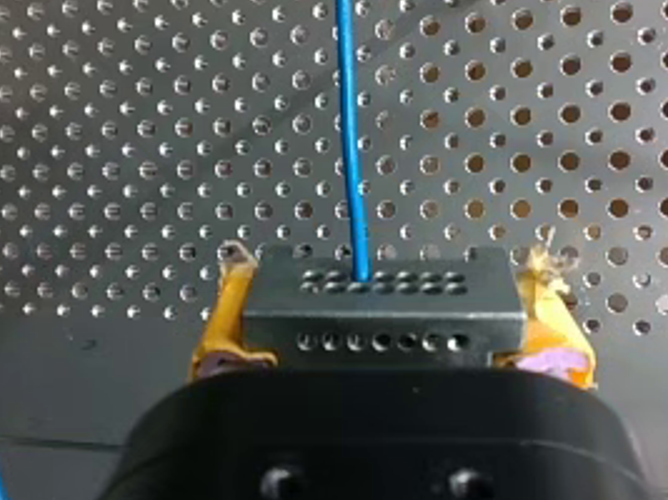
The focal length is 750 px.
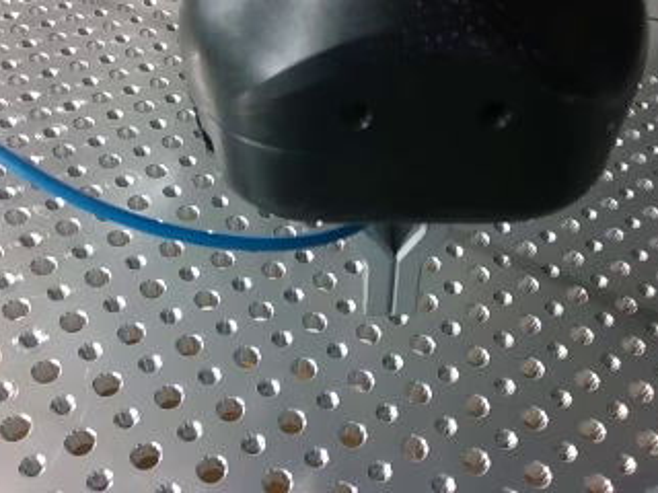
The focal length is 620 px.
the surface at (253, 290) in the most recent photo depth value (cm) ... 22.7
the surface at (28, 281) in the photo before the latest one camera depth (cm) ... 39.6
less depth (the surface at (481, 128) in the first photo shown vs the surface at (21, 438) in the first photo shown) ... surface at (481, 128) in the first photo shown
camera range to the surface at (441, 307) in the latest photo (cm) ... 23.2
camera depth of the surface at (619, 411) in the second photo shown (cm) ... 21.2
